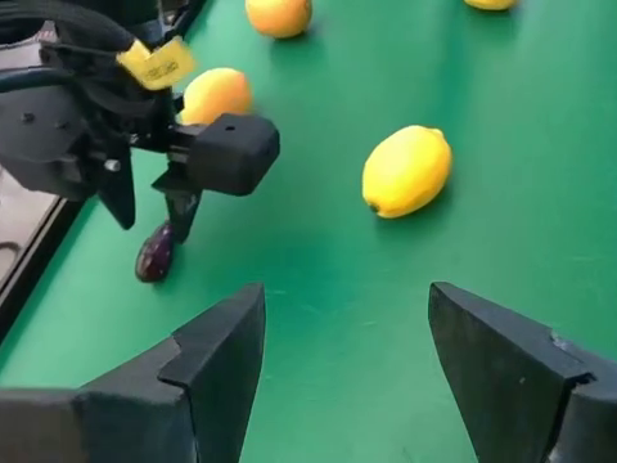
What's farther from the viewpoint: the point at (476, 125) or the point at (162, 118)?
The point at (476, 125)
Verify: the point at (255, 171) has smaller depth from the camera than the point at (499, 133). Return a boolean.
True
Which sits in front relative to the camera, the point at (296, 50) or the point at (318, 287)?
The point at (318, 287)
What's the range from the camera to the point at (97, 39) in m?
0.212 m
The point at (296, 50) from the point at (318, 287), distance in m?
0.287 m
